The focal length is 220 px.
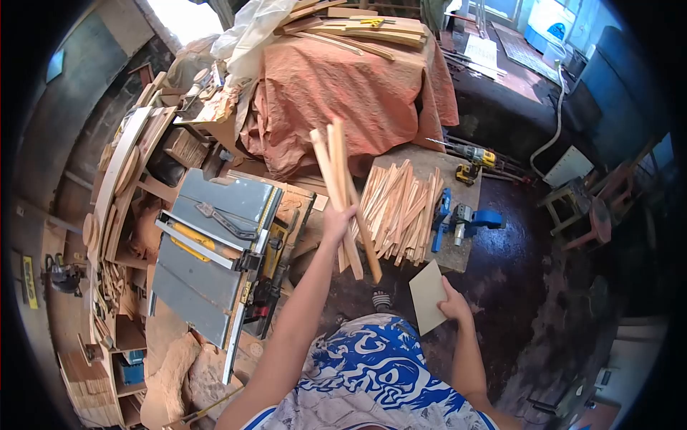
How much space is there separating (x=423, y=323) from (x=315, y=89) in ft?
3.311

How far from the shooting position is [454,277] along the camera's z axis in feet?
4.917

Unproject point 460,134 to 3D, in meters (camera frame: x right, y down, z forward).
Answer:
(1.031, -0.816, 1.663)

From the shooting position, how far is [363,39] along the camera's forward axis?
667 millimetres

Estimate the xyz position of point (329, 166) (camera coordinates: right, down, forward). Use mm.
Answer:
(-41, -146, 530)

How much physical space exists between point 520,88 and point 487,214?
1547 mm

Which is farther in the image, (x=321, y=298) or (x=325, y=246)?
(x=325, y=246)

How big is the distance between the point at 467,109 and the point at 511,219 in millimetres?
1009

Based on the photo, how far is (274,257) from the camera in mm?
1001

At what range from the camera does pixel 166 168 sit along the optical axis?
5.197 ft

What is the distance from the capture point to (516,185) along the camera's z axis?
5.138ft

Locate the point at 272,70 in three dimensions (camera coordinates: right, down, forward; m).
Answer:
(-0.333, -0.697, 0.772)

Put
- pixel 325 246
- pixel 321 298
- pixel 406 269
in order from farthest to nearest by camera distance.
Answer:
pixel 406 269, pixel 325 246, pixel 321 298

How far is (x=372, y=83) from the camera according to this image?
0.746 m

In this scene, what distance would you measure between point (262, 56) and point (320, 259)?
998mm

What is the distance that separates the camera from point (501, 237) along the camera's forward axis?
1.474 meters

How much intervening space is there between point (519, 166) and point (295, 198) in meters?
2.031

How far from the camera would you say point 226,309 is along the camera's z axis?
2.263ft

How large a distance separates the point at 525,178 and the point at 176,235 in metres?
2.515

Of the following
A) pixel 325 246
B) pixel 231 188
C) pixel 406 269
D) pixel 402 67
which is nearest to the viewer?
pixel 325 246

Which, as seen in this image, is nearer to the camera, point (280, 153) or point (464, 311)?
point (464, 311)

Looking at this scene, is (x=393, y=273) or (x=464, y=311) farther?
(x=393, y=273)

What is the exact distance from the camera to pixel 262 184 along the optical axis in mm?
789
